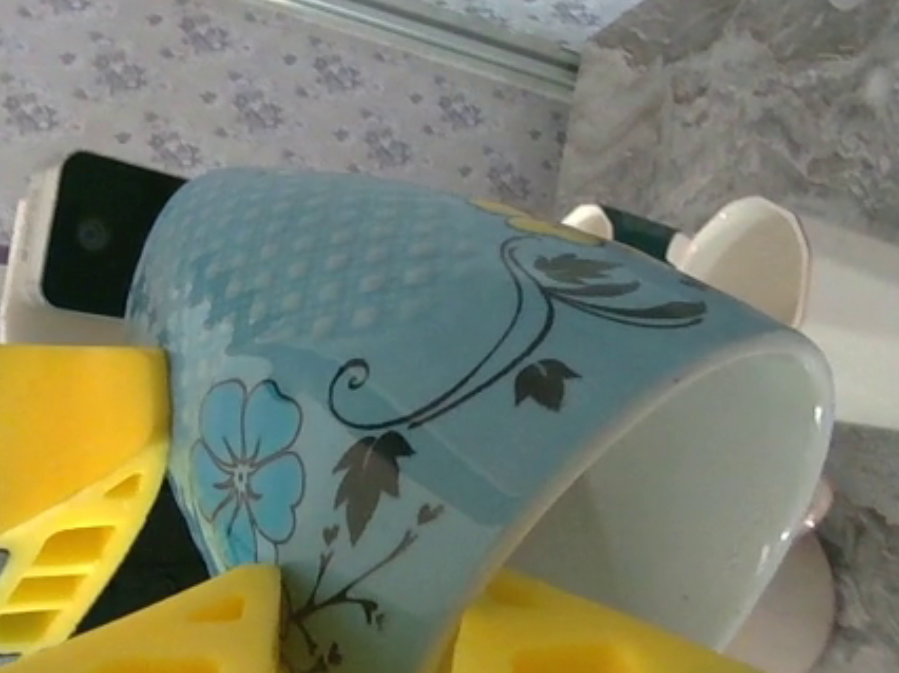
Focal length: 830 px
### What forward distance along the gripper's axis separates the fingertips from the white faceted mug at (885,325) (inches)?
7.7 inches.

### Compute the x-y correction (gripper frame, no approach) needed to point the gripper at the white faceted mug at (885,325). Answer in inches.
7.7 inches to the right, 2.6 inches down.

